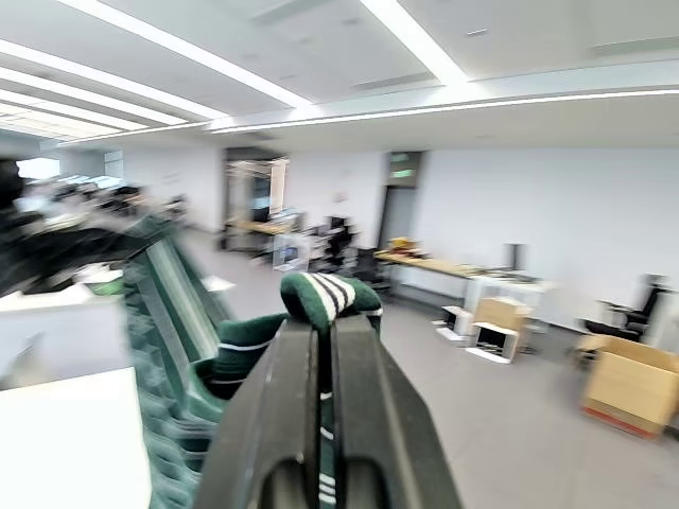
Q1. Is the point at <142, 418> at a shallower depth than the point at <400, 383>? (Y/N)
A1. N

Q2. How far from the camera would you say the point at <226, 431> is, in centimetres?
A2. 6.1

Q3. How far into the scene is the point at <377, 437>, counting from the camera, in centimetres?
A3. 6.0

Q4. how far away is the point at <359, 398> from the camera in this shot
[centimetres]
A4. 6.7

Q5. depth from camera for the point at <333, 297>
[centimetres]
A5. 8.9

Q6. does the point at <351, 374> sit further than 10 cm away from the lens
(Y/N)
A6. N

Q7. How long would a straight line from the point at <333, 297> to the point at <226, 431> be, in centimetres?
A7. 4.2

